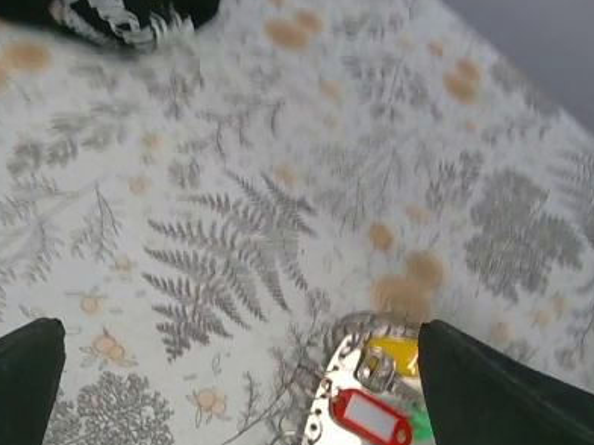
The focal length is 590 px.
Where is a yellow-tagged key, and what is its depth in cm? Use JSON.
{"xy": [402, 348], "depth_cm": 35.2}
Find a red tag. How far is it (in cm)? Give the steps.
Position in the image: (361, 415)
Edge pixels: (333, 398), (409, 441)
Size in the image = √((409 − 333)² + (441 − 398)²) = 87 px
Real size ≈ 4.9 cm
Distance = focal length × real size / size in the image = 590 × 4.9 / 87 = 33.2 cm
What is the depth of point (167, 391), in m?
0.302
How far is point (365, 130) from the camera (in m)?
0.476
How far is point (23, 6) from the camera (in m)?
0.391
